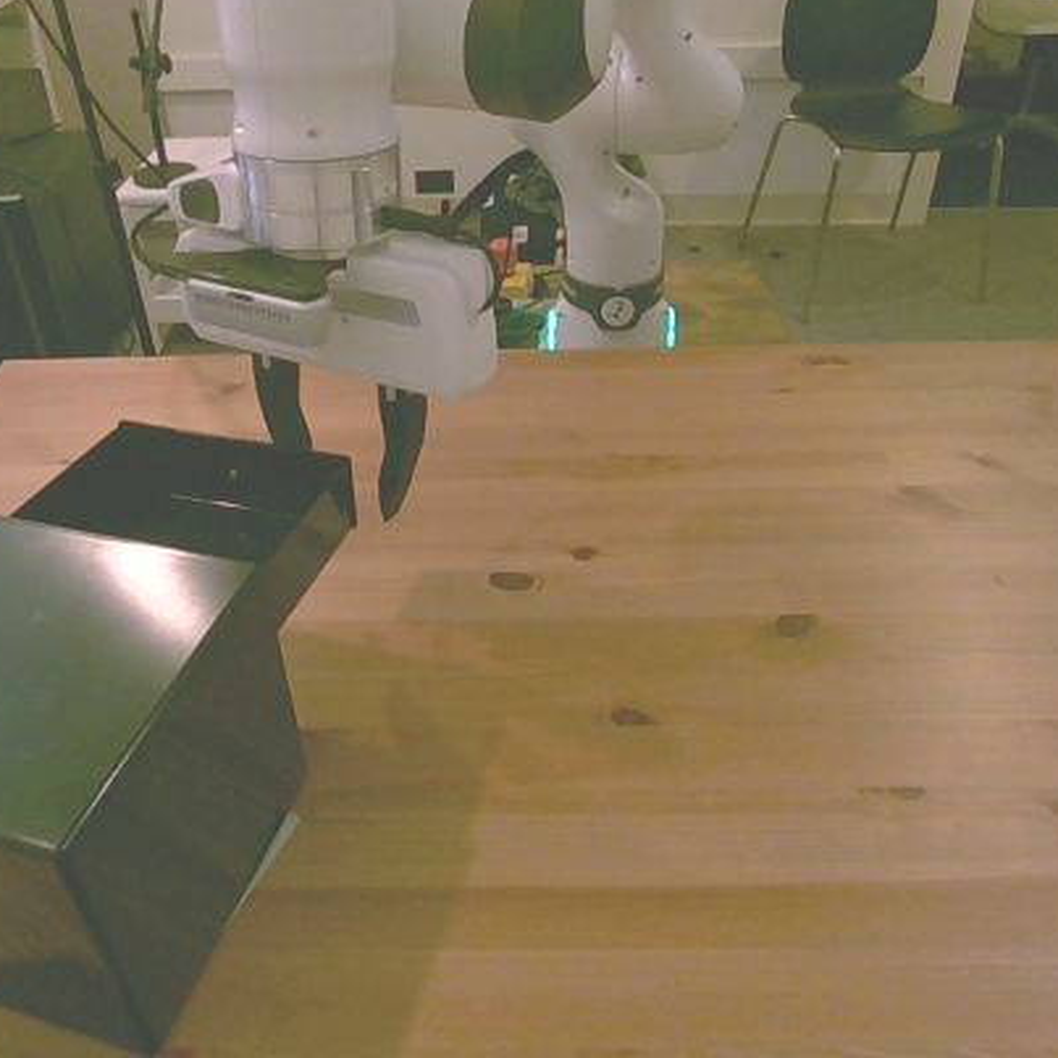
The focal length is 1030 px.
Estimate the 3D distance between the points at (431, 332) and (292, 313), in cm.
9.1
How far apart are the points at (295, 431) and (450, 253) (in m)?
0.179
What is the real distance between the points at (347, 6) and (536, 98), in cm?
10.8
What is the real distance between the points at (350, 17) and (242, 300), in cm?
17.8
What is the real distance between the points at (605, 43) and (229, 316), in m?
0.256
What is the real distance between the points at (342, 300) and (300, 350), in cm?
4.6
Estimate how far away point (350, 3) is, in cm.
47.0
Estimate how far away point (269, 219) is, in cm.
51.5
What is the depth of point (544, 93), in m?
0.523
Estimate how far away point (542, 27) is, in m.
0.501
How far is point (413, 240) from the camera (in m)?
0.525
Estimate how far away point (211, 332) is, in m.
0.610
